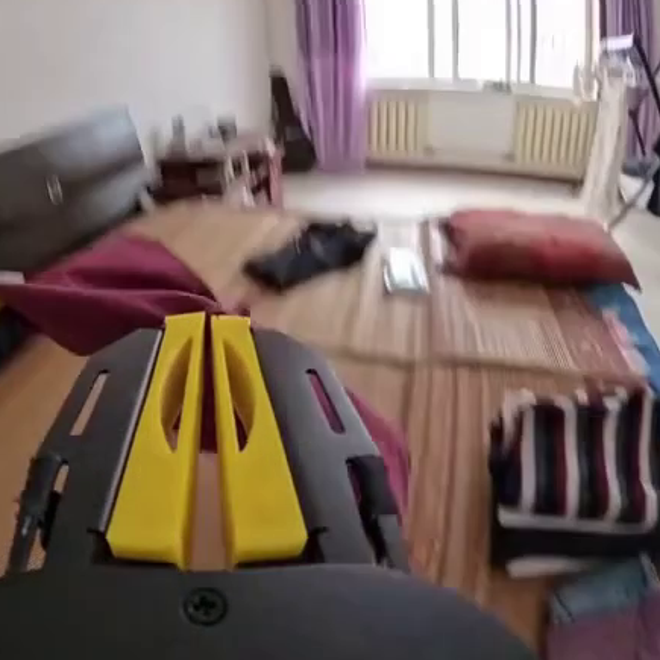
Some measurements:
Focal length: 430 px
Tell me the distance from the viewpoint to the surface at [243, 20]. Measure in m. 3.595
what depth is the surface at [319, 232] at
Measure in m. 2.025
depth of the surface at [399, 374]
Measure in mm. 1266
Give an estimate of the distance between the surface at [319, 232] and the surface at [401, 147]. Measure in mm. 3465
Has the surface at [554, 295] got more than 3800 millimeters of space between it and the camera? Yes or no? No
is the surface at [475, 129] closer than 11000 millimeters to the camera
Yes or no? Yes
